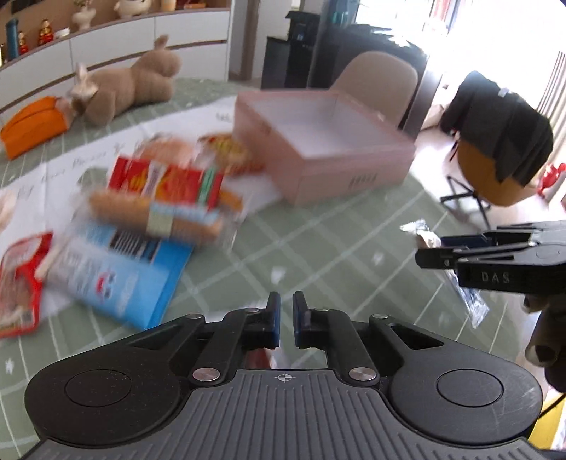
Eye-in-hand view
**Question:** Need to know if the point at column 247, row 158 is further from the camera than the point at column 179, row 21.
A. Yes B. No
**Answer:** B.

**Question:** Depth of the point at column 117, row 188 from the viewer?
A. 254 millimeters B. 130 millimeters C. 493 millimeters D. 960 millimeters
**Answer:** A.

**Question:** How far does the camera sit from the point at column 292, row 216?
A. 138 millimeters B. 286 millimeters C. 592 millimeters
**Answer:** B.

**Question:** Give an estimate of the distance between the point at column 235, row 109 and the point at column 247, row 158.
A. 73 millimeters B. 108 millimeters C. 160 millimeters
**Answer:** B.

